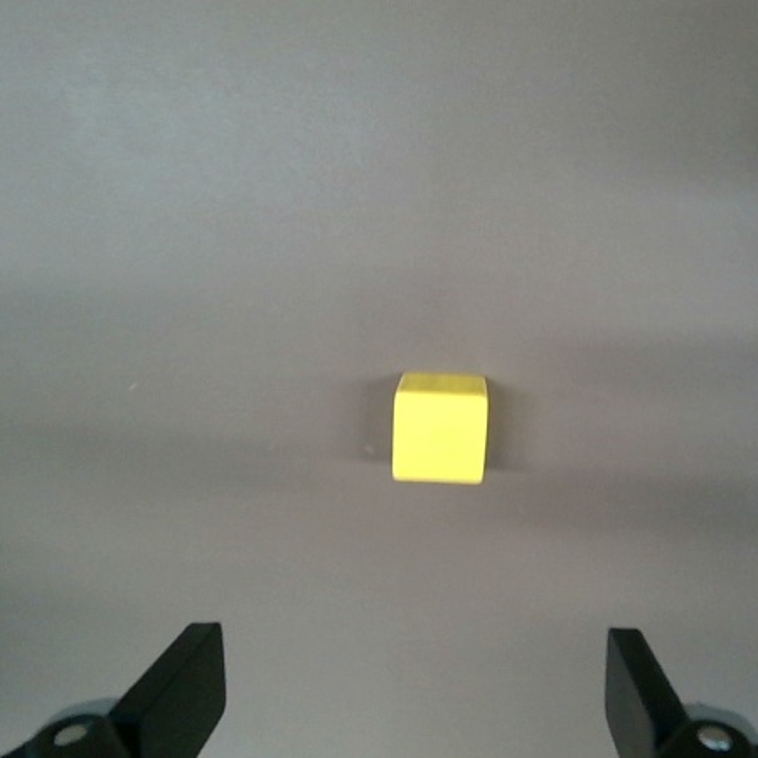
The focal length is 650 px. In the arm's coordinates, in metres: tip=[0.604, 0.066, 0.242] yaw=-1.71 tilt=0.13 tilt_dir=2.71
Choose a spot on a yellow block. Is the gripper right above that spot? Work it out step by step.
Yellow block: pixel (443, 408)
Going straight down, the gripper lands at: (453, 433)
Gap right in the image: about -0.005 m
Gap up in the image: about 0.013 m
Image right, in the arm's axes = (cos(yaw), sin(yaw)) = (cos(-1.71), sin(-1.71)) = (-0.139, -0.990)
Image up, in the arm's axes = (-sin(yaw), cos(yaw)) = (0.990, -0.139)
Move = gap right * image right + gap up * image up = -0.005 * (-0.139, -0.990) + 0.013 * (0.990, -0.139) = (0.014, 0.003) m
New position = tip + move = (0.604, 0.066) + (0.014, 0.003) = (0.618, 0.069) m
Distance to move = sqrt(0.014^2 + 0.003^2) = 0.014 m
Lined up (within 0.02 m)? 0.014 < 0.02, so yes
